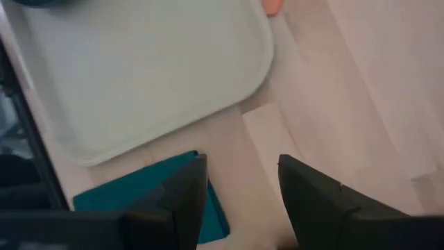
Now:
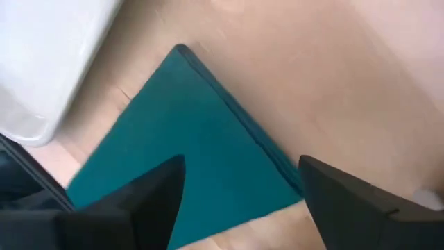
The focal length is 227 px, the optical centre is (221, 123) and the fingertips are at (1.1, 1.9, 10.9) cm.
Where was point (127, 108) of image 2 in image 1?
[150, 165]
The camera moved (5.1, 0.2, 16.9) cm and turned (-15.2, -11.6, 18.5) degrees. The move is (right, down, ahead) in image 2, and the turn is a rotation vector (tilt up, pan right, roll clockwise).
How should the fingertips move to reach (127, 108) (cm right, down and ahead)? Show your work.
In image 1: (150, 165)
Lens distortion: small
Without the rotation = (150, 165) rotated by (15.2, 11.6, -18.5) degrees = (205, 117)
Disparity in x = 205 - 127 = 78 px
Pixels from centre = 205 - 221 = -16 px
Depth = (focal length * move right - pixels from centre * move ahead) / disparity = (227 * 5.1 - (-16) * 16.9) / 78 = (1157.7 - (-270.4)) / 78 = 1428.1 / 78 = 18.3 cm
Right of the camera = (x - centre x) * depth / focal length = (127 - 221) * 18.3 / 227 = -7.6 cm
Down from the camera = (y - centre y) * depth / focal length = (108 - 123) * 18.3 / 227 = -1.2 cm
Offset = (right, down, depth) - fingertips = (-7.6, -1.2, 18.3) - (1.1, 1.9, 10.9) = (-8.7, -3.1, 7.4) cm
Between the fingers? no
